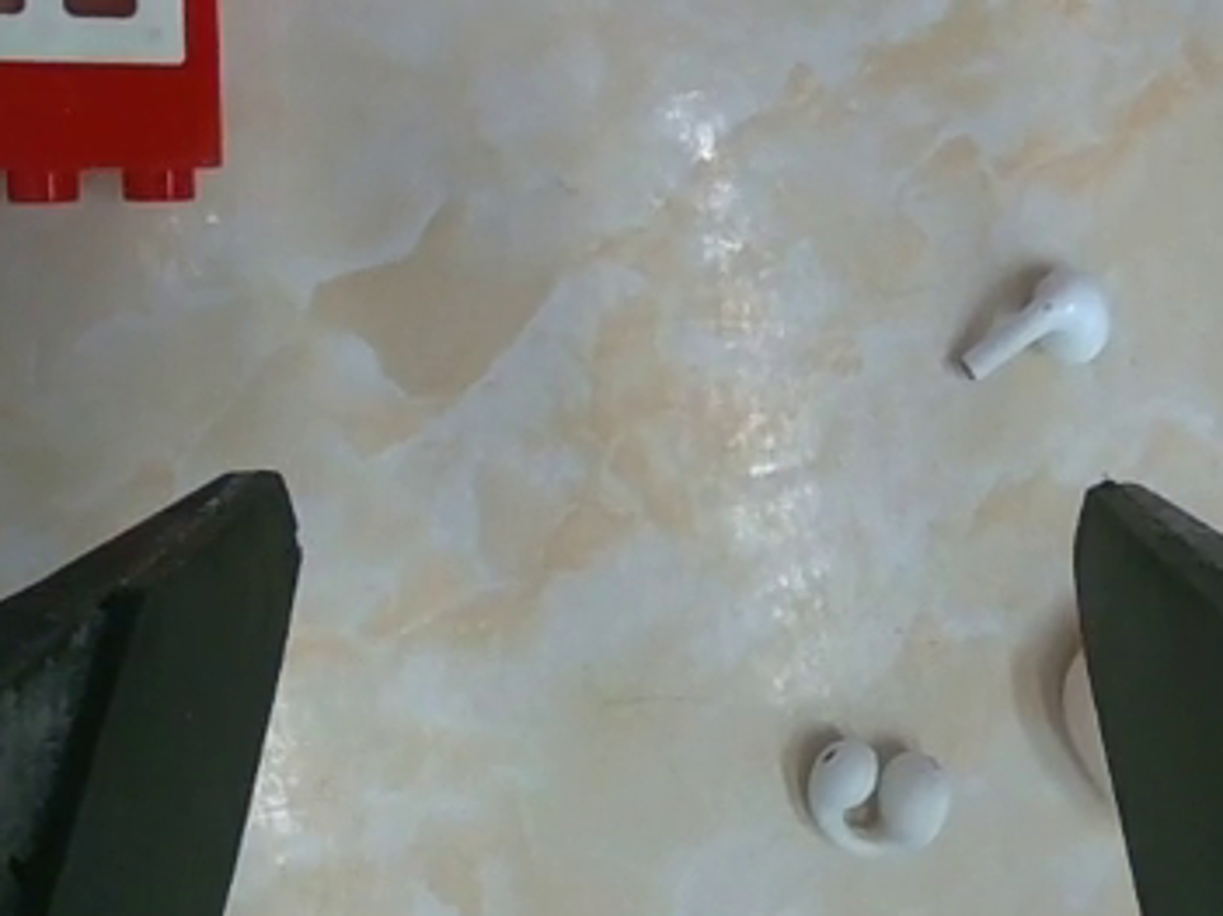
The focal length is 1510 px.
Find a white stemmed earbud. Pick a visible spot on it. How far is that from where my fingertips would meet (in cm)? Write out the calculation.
Where the fingertips would meet: at (672, 523), depth ≈ 14.9 cm
White stemmed earbud: at (848, 781), depth ≈ 28.7 cm
Ahead = object depth - fingertip depth = 28.7 - 14.9 = 13.8 cm
Right of the fingertips ≈ 3.4 cm
Down from the fingertips ≈ 6.7 cm
Total distance = √(ahead² + right² + down²) = √(13.8² + 3.4² + 6.7²) = 15.7 cm
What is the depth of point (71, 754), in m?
0.098
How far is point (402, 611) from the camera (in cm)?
26.0
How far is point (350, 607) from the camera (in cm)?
25.6
